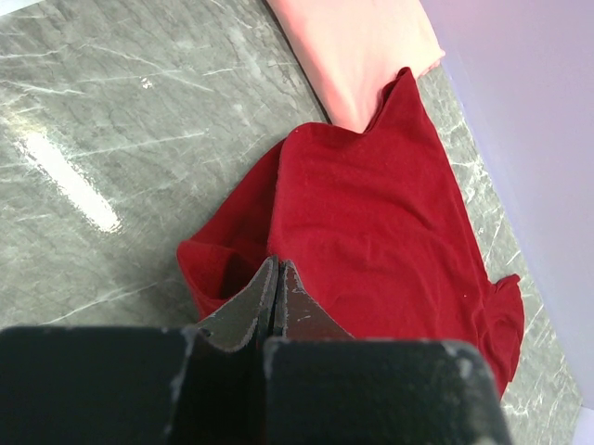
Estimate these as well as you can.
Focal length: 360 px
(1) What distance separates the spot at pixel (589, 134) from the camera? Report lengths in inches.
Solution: 19.1 in
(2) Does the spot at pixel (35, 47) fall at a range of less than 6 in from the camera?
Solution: No
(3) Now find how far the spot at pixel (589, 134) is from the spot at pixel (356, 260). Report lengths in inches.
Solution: 14.9 in
